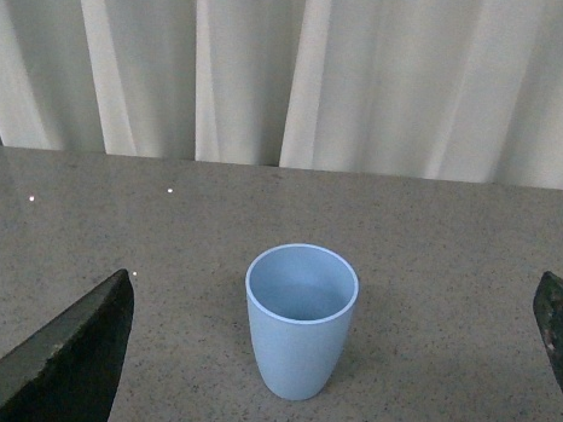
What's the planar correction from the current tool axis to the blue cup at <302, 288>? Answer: Right by 0.2 in and down by 7.6 in.
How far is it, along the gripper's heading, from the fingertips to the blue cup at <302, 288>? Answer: About 8.5 in.
